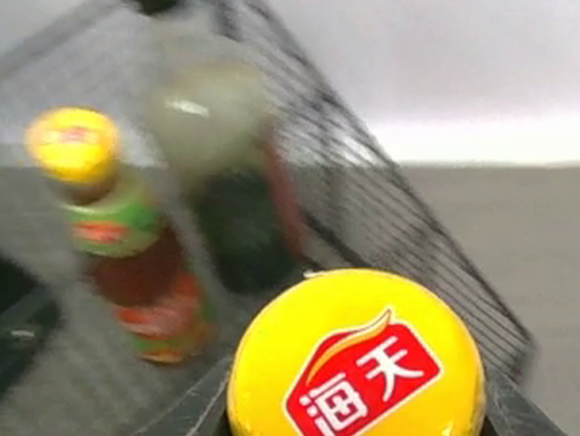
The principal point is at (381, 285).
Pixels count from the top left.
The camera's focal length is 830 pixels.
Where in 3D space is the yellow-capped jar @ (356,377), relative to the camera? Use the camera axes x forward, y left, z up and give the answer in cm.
(10.8, 0.3, -1.2)
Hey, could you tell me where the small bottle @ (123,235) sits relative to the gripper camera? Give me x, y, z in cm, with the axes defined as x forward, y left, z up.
(38.9, 12.1, 2.3)
